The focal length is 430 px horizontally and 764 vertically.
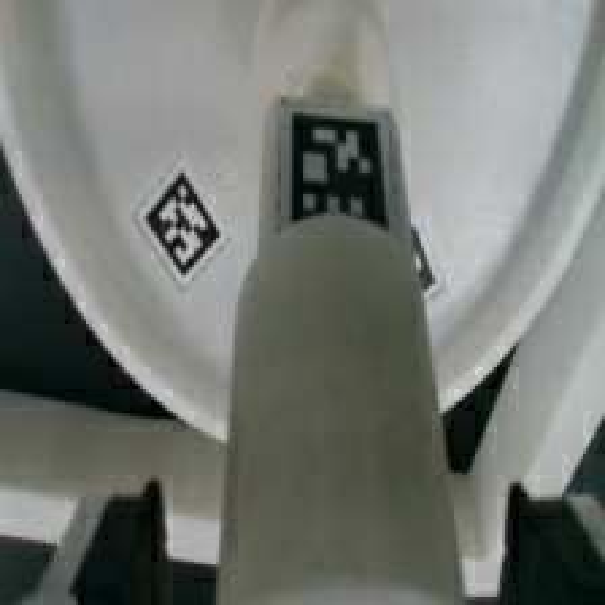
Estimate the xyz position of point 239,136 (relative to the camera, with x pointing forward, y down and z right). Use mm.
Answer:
(149, -32, -24)

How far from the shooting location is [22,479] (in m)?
0.171

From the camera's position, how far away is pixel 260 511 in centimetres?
6.0

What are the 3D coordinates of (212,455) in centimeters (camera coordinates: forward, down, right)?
(19.3, 4.0, -4.3)

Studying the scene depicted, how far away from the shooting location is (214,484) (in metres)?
0.189

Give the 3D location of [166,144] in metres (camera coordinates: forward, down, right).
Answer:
(0.150, -0.030, -0.049)

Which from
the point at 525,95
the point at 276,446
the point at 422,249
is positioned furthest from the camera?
the point at 422,249

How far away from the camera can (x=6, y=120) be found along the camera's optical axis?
0.405ft

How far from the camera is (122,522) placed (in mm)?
75

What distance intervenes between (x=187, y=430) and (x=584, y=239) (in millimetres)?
166

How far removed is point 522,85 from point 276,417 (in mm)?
125

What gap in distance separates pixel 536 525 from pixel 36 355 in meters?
0.189

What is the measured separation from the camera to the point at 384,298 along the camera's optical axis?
0.072 m

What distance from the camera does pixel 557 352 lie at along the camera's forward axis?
0.551 ft

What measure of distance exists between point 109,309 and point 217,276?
3.9 cm

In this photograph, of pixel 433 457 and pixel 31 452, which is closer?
pixel 433 457

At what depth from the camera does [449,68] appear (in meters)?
0.144

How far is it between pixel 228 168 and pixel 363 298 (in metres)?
0.094

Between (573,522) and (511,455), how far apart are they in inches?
4.98

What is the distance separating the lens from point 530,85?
0.482 feet

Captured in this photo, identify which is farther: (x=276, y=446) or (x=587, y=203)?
(x=587, y=203)

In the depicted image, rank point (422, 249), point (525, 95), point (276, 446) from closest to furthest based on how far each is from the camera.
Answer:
point (276, 446) < point (525, 95) < point (422, 249)

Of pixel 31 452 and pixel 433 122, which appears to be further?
pixel 31 452
